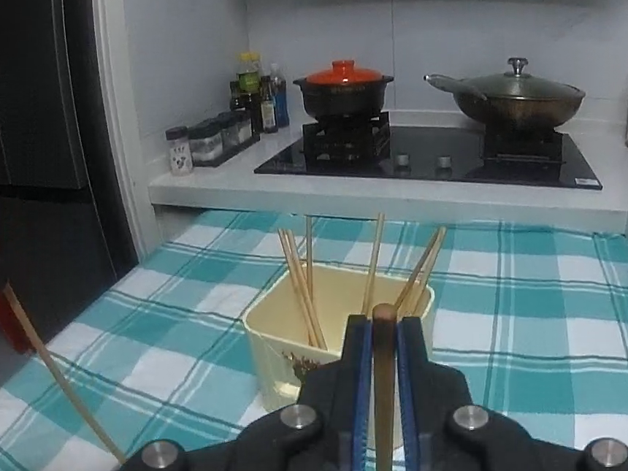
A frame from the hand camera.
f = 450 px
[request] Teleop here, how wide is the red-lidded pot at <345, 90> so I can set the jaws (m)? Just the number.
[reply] 0.202
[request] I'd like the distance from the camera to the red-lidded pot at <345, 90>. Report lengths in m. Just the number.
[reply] 1.021
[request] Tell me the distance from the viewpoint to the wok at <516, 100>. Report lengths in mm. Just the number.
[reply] 878
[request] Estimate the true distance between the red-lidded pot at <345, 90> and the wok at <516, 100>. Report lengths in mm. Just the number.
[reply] 392
